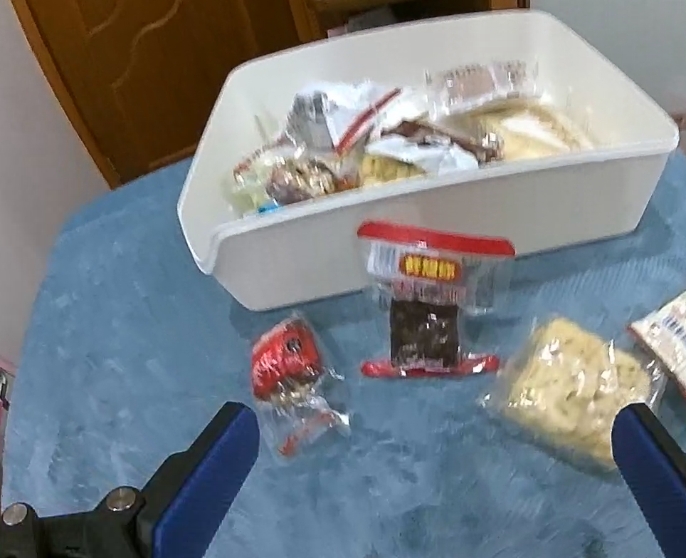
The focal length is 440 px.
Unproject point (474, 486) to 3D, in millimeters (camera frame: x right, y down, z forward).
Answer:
(63, 106, 197)

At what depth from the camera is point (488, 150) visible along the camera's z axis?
0.933 ft

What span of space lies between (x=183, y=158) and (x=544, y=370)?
1533 millimetres

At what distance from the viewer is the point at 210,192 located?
296 millimetres

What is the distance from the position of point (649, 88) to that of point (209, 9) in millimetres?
1204

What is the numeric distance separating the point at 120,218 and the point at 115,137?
118.1 cm

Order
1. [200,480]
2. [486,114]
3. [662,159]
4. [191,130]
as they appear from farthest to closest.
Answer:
[191,130]
[486,114]
[662,159]
[200,480]

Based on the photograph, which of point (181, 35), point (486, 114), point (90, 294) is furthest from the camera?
point (181, 35)

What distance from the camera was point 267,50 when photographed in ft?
4.019

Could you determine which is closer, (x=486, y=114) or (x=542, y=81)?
(x=486, y=114)

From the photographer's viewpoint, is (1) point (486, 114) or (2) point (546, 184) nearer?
(2) point (546, 184)

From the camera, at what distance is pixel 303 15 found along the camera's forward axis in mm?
1133

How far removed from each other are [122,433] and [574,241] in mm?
343

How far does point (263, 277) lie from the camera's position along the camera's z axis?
27.0 centimetres

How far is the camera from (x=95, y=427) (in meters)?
0.281

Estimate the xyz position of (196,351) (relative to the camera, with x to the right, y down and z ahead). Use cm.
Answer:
(-10.6, 5.0, 29.8)

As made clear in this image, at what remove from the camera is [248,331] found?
297 millimetres

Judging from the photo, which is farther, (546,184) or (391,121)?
(391,121)

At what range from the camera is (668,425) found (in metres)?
0.179

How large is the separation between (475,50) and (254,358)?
348 mm

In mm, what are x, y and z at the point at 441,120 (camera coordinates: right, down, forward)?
(73, -123, 317)

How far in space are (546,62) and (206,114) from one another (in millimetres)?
1252

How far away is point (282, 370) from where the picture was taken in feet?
0.787
